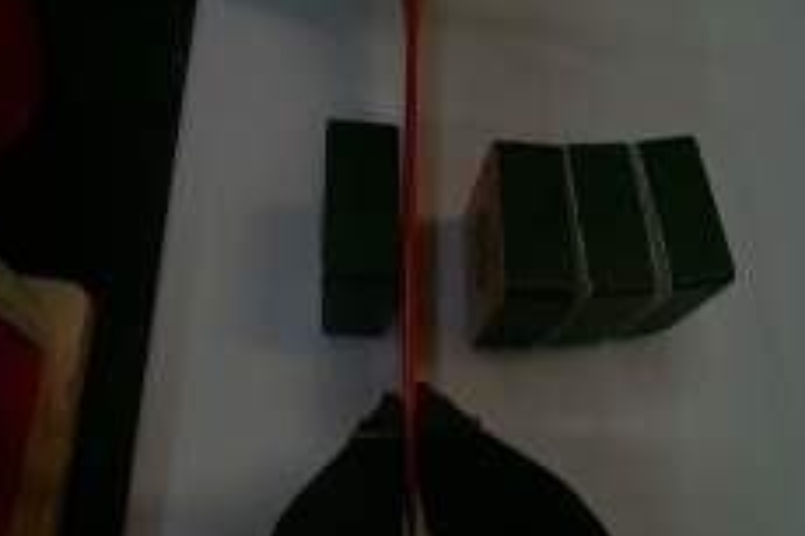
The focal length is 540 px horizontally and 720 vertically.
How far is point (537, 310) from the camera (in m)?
0.135
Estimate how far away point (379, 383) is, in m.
0.153
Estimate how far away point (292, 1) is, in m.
0.180
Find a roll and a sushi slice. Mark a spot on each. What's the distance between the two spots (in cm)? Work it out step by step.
Roll: at (600, 236), depth ≈ 13.2 cm
Sushi slice: at (358, 222), depth ≈ 13.0 cm
Gap in the image plane ≈ 5.9 cm
Depth gap = 13.2 - 13.0 = 0.2 cm
Straight-line distance = √(gap in the image plane² + depth gap²) = √(5.9² + 0.2²) = 5.9 cm
